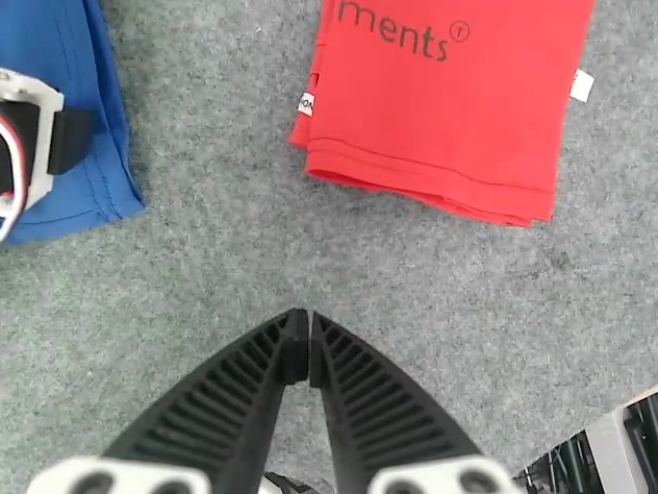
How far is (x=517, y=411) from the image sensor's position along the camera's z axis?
0.29 meters

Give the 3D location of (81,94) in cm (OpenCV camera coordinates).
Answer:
(-12.4, -7.6, 23.8)

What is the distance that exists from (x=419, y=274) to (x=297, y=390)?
9.8 cm

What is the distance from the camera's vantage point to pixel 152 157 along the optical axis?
0.840 ft

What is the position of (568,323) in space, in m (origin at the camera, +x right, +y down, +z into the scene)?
(0.152, 0.049, 0.296)

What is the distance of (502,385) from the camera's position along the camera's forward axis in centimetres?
28.6

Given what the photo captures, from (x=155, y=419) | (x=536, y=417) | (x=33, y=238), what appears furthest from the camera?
(x=536, y=417)

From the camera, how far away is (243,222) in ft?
0.87

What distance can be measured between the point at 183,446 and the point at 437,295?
219 mm

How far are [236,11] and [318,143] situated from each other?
92 millimetres

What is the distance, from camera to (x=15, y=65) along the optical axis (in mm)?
236

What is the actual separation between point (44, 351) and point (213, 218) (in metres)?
0.11

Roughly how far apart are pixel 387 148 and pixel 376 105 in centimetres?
2.3

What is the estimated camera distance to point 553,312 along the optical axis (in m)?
0.29

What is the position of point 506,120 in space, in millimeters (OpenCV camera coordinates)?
(101, -72, 267)

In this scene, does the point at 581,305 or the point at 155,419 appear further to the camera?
the point at 581,305

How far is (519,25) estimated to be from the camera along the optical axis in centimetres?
27.1

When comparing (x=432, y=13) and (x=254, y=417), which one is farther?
(x=432, y=13)

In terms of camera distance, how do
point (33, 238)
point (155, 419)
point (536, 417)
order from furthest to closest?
1. point (536, 417)
2. point (33, 238)
3. point (155, 419)

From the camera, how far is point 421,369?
27.8cm

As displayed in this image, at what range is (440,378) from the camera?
0.918 feet

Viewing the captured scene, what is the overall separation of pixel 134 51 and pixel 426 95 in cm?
15.7

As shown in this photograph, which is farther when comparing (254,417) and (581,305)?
(581,305)
